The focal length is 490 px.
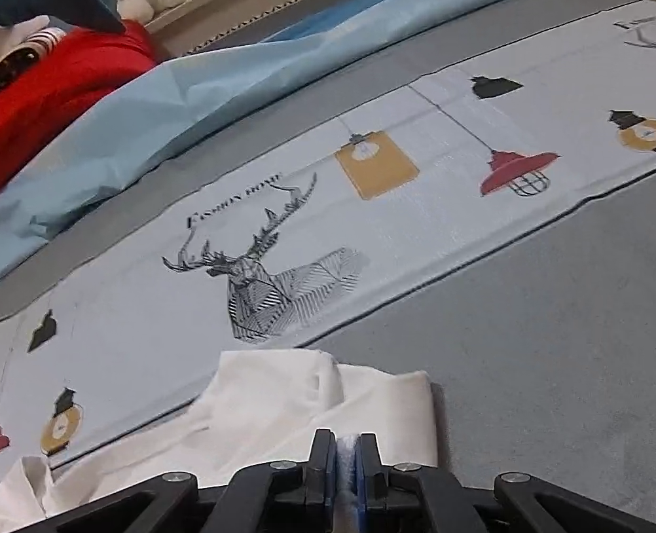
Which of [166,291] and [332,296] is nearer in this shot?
[332,296]

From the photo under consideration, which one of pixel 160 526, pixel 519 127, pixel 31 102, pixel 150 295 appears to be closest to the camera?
pixel 160 526

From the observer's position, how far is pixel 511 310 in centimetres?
30.2

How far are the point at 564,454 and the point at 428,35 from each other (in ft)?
2.151

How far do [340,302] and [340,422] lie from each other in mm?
117

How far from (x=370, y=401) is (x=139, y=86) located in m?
0.668

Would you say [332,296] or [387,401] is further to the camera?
[332,296]

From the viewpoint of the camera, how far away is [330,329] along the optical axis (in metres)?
0.354

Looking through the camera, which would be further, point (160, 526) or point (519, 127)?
point (519, 127)

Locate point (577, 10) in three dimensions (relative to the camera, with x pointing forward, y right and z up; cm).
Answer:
(59.7, 36.3, 39.8)

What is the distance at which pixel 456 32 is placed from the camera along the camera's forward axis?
66.8 centimetres

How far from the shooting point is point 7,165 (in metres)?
0.757

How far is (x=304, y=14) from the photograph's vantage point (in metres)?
1.024

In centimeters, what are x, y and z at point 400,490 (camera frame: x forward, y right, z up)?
(9.3, 1.5, -4.6)

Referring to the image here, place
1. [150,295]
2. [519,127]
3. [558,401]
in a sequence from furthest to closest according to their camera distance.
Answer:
[150,295], [519,127], [558,401]

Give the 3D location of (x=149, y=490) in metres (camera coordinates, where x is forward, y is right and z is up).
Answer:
(0.079, -0.033, -0.040)

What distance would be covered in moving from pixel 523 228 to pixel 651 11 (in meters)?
0.504

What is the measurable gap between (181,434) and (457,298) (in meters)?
0.220

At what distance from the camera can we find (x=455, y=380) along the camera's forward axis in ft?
0.931

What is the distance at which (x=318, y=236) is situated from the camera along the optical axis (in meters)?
0.440

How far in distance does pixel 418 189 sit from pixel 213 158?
0.340 m

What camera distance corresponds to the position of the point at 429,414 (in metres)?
0.258

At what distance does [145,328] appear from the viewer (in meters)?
0.455
